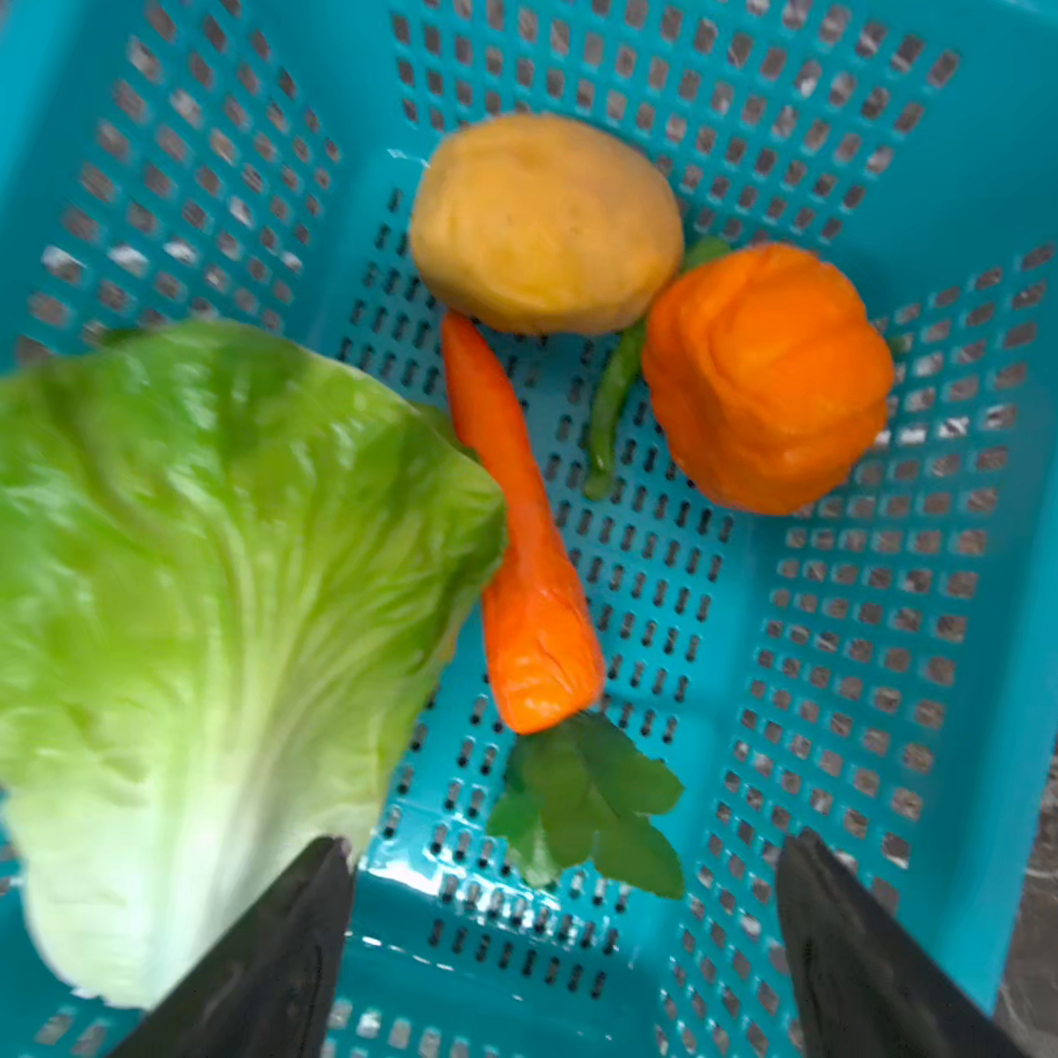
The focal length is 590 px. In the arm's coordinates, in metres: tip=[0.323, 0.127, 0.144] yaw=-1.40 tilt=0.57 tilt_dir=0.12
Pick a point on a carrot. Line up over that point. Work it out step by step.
Carrot: pixel (541, 641)
Spot straight below the gripper: (540, 725)
Error right in the image ≈ 0.000 m
Error up in the image ≈ 0.026 m
Image right, in the arm's axes = (cos(yaw), sin(yaw)) = (cos(-1.40), sin(-1.40)) = (0.170, -0.985)
Image up, in the arm's axes = (-sin(yaw), cos(yaw)) = (0.985, 0.170)
Move = error right * image right + error up * image up = 0.000 * (0.170, -0.985) + 0.026 * (0.985, 0.170) = (0.026, 0.004) m
New position = tip + move = (0.323, 0.127) + (0.026, 0.004) = (0.349, 0.131) m
Length of the move = sqrt(0.026^2 + 0.004^2) = 0.026 m
Lined up before moving (within 0.02 m)? 0.026 >= 0.02, so no
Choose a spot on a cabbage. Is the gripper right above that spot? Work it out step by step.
Cabbage: pixel (201, 545)
Spot straight below the gripper: (540, 725)
Error right in the image ≈ -0.072 m
Error up in the image ≈ 0.050 m
Image right, in the arm's axes = (cos(yaw), sin(yaw)) = (cos(-1.40), sin(-1.40)) = (0.170, -0.985)
Image up, in the arm's axes = (-sin(yaw), cos(yaw)) = (0.985, 0.170)
Move = error right * image right + error up * image up = -0.072 * (0.170, -0.985) + 0.050 * (0.985, 0.170) = (0.037, 0.079) m
New position = tip + move = (0.323, 0.127) + (0.037, 0.079) = (0.360, 0.206) m
Length of the move = sqrt(0.037^2 + 0.079^2) = 0.087 m
Lined up (within 0.02 m)? 0.087 >= 0.02, so no
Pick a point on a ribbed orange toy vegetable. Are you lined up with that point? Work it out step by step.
Ribbed orange toy vegetable: pixel (765, 346)
Spot straight below the gripper: (540, 725)
Error right in the image ≈ 0.062 m
Error up in the image ≈ 0.105 m
Image right, in the arm's axes = (cos(yaw), sin(yaw)) = (cos(-1.40), sin(-1.40)) = (0.170, -0.985)
Image up, in the arm's axes = (-sin(yaw), cos(yaw)) = (0.985, 0.170)
Move = error right * image right + error up * image up = 0.062 * (0.170, -0.985) + 0.105 * (0.985, 0.170) = (0.114, -0.043) m
New position = tip + move = (0.323, 0.127) + (0.114, -0.043) = (0.437, 0.084) m
Length of the move = sqrt(0.114^2 + (-0.043)^2) = 0.122 m
Lined up (within 0.02 m)? 0.122 >= 0.02, so no
